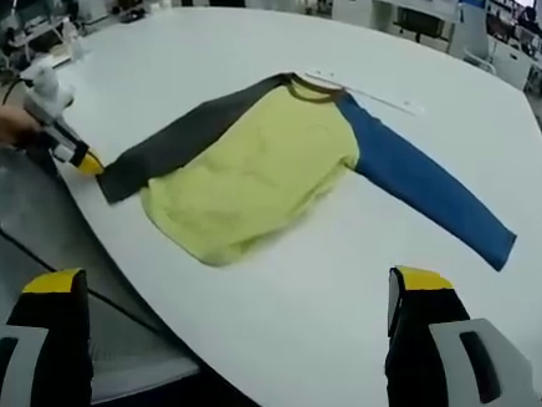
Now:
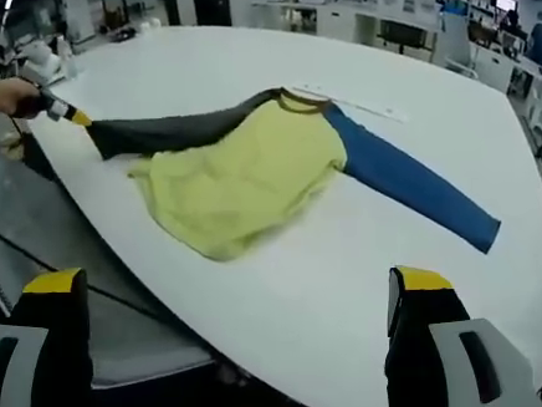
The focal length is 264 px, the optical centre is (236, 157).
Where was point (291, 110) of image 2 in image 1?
[302, 98]
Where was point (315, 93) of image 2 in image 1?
[328, 81]
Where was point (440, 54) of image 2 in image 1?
[458, 45]
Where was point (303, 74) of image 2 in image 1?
[317, 59]
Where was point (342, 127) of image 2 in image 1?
[356, 119]
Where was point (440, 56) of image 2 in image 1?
[458, 48]
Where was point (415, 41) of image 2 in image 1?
[433, 31]
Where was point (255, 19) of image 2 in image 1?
[269, 1]
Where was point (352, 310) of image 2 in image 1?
[352, 327]
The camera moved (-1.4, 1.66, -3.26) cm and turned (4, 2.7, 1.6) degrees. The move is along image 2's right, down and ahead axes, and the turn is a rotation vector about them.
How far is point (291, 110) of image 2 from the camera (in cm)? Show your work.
In image 1: (302, 98)
Lens distortion: small
Corrected for the turn = (302, 98) rotated by (-4, -2.7, -1.6) degrees = (287, 116)
Shift in y = 116 − 110 = 6 px, too small to triangulate
Estimated depth ≈ 57.8 cm
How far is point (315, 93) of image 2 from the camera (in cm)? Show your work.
In image 1: (328, 81)
Lens distortion: too large to triangulate
Estimated depth ≈ 64.9 cm
